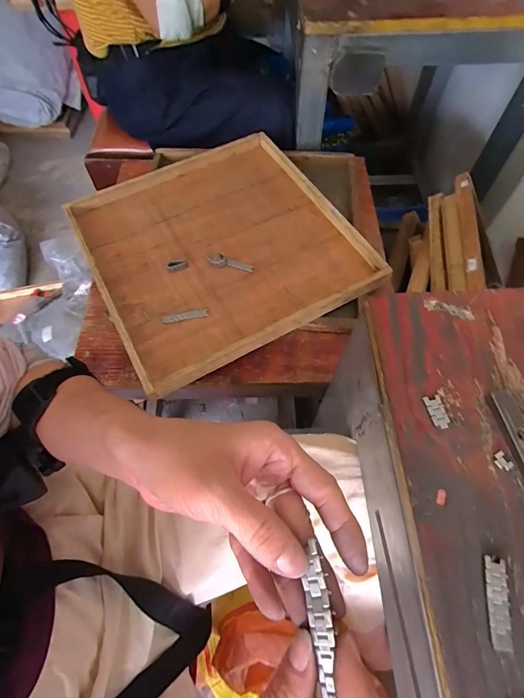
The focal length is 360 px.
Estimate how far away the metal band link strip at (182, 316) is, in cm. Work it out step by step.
Endpoints: (162, 320), (208, 312)
Actual size ≈ 6.9 cm
Apparent size = √((208 - 162)² + (320 - 312)²) = 47 px
Depth = focal length × actual size / apparent size = 360 × 6.9 / 47 = 52.9 cm
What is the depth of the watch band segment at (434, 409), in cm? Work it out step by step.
Endpoints: (431, 396), (444, 429)
Actual size ≈ 2.6 cm
Apparent size = √((444 - 431)² + (429 - 396)²) = 35 px
Depth = focal length × actual size / apparent size = 360 × 2.6 / 35 = 26.7 cm
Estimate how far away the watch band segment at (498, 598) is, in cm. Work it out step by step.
Endpoints: (495, 556), (501, 652)
Actual size ≈ 5.7 cm
Apparent size = √((501 - 495)² + (652 - 556)²) = 96 px
Depth = focal length × actual size / apparent size = 360 × 5.7 / 96 = 21.4 cm
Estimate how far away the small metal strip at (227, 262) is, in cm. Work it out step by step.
Endpoints: (206, 257), (253, 266)
Actual size ≈ 7.6 cm
Apparent size = √((253 - 206)² + (266 - 257)²) = 48 px
Depth = focal length × actual size / apparent size = 360 × 7.6 / 48 = 57.0 cm
